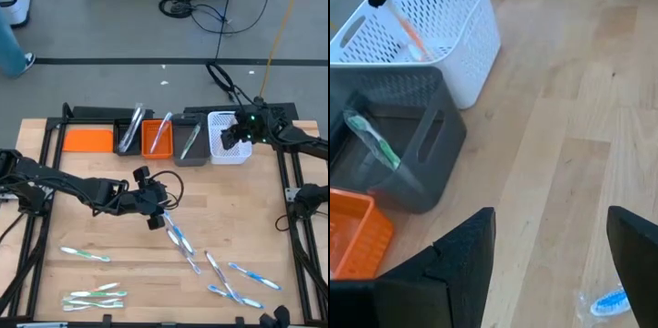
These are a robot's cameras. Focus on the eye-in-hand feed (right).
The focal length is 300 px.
forward gap from the gripper tips along the tool axis to the green brush at (384, 151) - 24.2 cm
L/R offset from the gripper to the green brush at (384, 151) - 17.4 cm to the left
